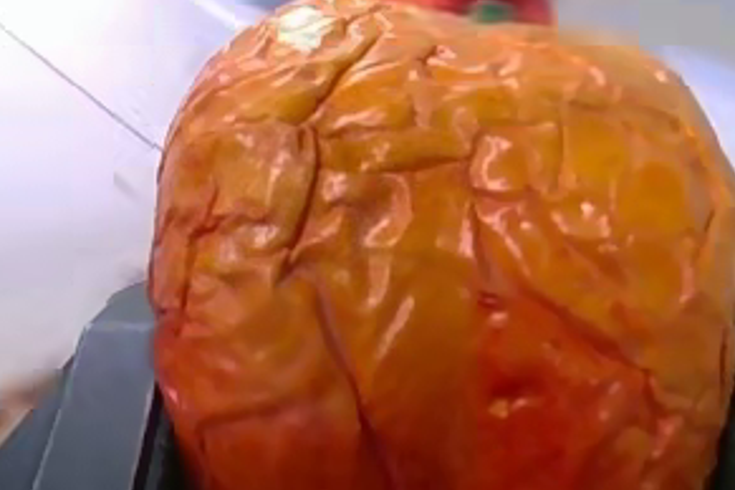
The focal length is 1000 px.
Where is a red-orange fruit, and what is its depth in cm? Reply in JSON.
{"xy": [448, 402], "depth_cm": 6.2}
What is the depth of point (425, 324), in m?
0.062
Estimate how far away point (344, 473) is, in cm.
6.2
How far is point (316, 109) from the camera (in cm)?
7.2
